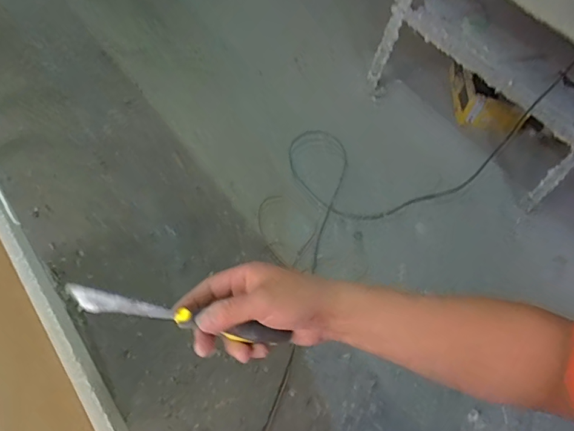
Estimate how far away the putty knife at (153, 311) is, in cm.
38.3
